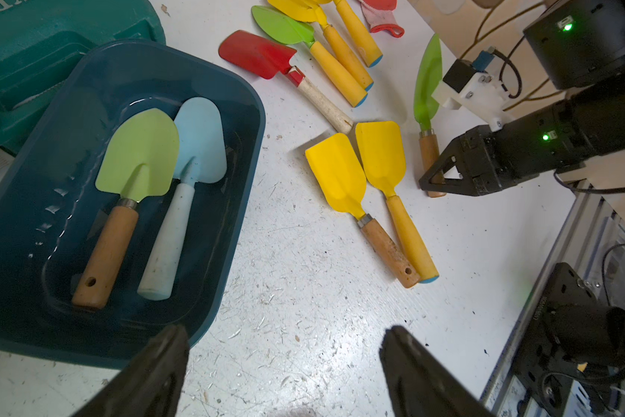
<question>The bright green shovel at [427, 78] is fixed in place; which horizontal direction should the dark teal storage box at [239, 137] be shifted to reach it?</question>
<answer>Right</answer>
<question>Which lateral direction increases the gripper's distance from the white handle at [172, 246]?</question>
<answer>Right</answer>
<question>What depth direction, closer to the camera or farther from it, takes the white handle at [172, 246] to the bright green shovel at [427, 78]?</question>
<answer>Farther</answer>
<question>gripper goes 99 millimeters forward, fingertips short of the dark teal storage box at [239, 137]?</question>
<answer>Yep</answer>
